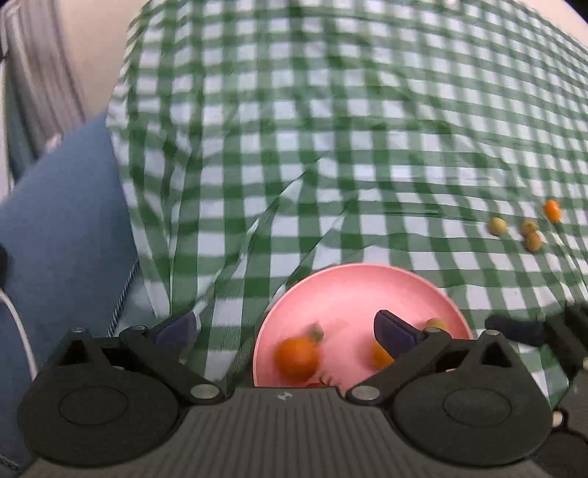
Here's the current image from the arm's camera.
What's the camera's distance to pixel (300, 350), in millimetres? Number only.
196
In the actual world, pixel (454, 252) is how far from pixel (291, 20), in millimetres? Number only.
473
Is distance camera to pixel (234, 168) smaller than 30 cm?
Nope.
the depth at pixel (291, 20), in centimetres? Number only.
37.2
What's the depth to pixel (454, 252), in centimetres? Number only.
30.7
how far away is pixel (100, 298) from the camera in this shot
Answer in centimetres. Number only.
20.8
